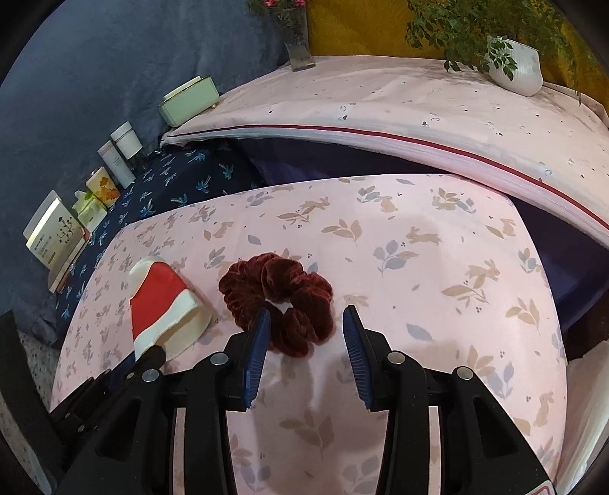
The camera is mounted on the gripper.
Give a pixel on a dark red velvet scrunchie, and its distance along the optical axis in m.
(278, 301), 0.16m

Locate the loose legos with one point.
Not in frame.

